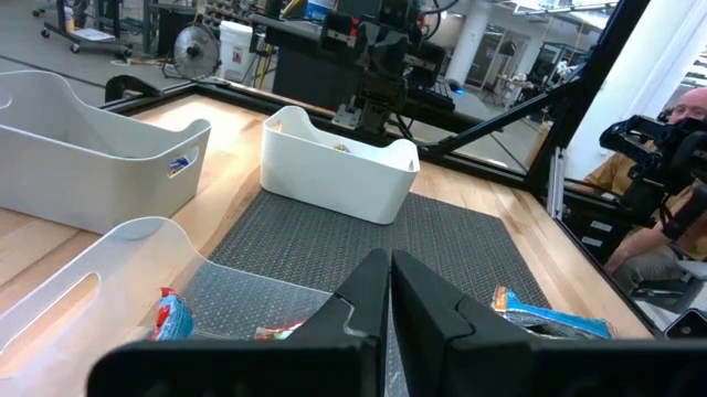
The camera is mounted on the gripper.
- fingertip-to-white bin at (86, 159) lateral offset: left 22.5 centimeters
- TCP approach distance the white bin at (86, 159): 17.9 centimeters
